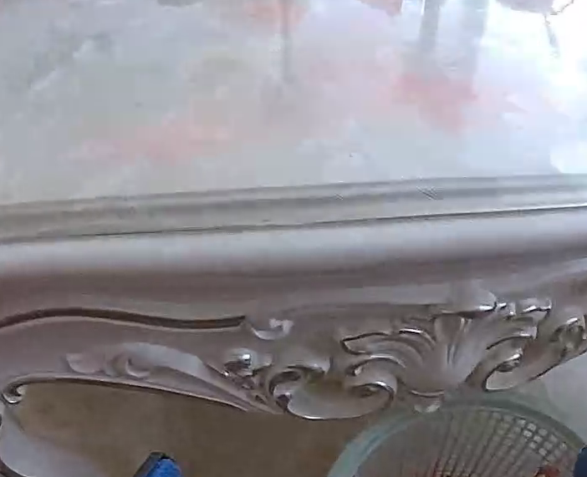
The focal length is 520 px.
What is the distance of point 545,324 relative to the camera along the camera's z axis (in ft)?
0.952

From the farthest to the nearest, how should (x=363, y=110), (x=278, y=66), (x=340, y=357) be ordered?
(x=340, y=357), (x=278, y=66), (x=363, y=110)

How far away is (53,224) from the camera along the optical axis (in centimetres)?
18.1

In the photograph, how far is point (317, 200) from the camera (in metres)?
0.177

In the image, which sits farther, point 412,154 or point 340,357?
point 340,357

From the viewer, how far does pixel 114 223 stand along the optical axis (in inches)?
7.09

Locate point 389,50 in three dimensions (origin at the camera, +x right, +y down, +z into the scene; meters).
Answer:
(0.048, -0.103, 0.261)

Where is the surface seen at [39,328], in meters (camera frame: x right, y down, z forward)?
(-0.142, 0.044, 0.257)

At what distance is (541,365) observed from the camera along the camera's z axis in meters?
0.324

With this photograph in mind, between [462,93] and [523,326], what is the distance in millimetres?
143

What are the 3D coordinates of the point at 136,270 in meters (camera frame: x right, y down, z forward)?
(-0.058, 0.010, 0.184)

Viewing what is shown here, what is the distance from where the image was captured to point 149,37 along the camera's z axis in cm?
29.8

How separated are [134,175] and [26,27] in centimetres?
28.7

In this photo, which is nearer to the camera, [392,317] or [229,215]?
[229,215]

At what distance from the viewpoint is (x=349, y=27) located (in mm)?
286

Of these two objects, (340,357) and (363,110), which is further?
(340,357)

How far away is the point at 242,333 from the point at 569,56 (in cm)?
25.1

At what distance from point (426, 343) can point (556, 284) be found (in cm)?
8.0

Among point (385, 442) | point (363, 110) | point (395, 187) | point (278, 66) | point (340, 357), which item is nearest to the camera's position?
point (395, 187)

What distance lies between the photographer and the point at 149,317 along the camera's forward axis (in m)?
0.251

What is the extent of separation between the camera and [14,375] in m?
0.289

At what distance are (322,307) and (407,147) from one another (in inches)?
3.54

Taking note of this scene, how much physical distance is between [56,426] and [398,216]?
2.109ft
